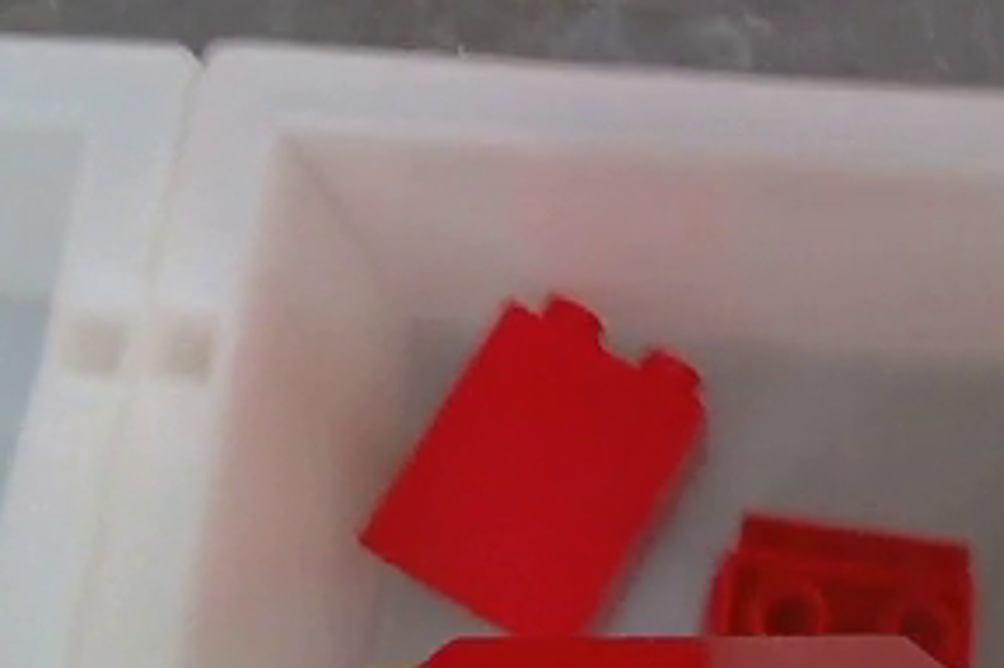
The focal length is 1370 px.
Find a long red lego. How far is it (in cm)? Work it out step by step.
Position in the image: (547, 466)
Endpoints: (462, 602), (613, 354)
Size in the image = sqrt((613 - 462)^2 + (602 - 354)^2) = 290 px
Actual size ≈ 3.7 cm
Depth = focal length * actual size / size in the image = 1370 * 3.7 / 290 = 17.5 cm
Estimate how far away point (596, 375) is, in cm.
18.4
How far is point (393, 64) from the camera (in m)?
0.152
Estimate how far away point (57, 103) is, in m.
0.151
